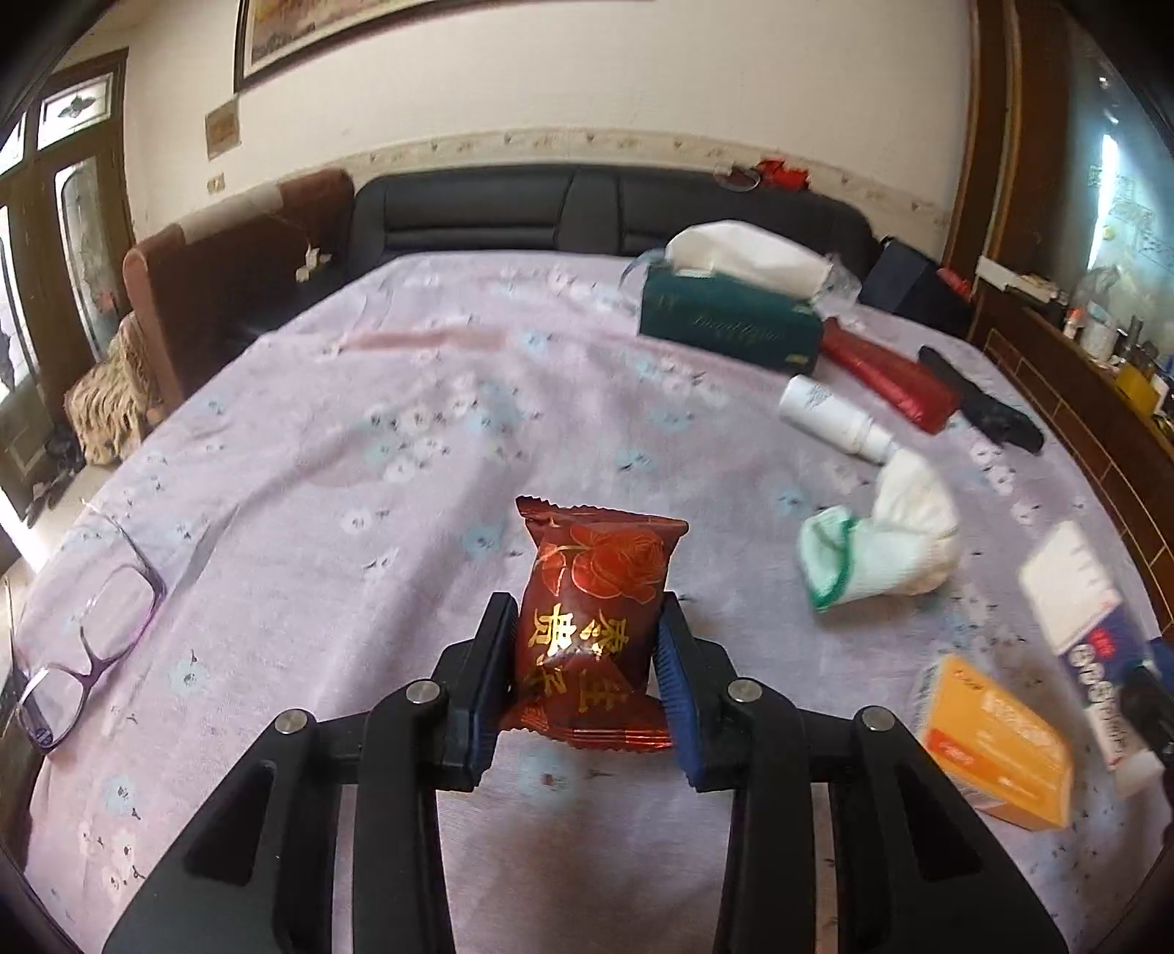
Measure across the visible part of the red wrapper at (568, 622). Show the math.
Real size ≈ 3.3 cm
Opposite edges: (518, 619), (657, 630)
Size in the image = √((657 - 518)² + (630 - 619)²) = 139 px
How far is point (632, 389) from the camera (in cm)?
28.4
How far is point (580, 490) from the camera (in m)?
0.217
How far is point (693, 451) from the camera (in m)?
0.242
